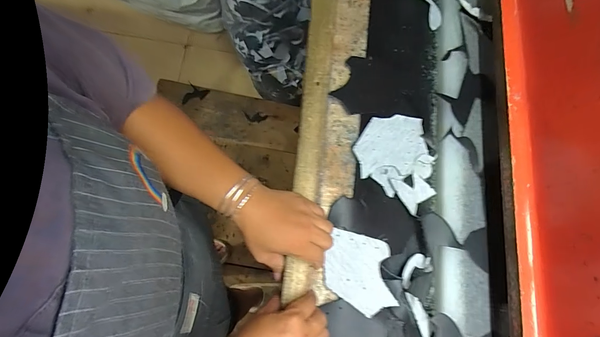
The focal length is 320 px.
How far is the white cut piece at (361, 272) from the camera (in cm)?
46.0
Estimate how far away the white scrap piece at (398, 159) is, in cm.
52.5
